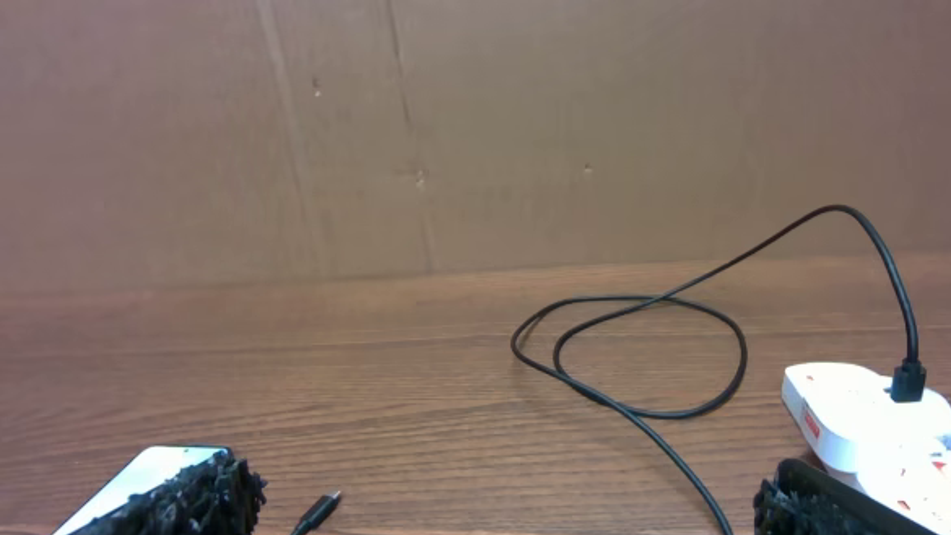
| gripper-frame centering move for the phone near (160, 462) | left by 0.249 m, down by 0.189 m |
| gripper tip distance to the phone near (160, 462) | 0.375 m |
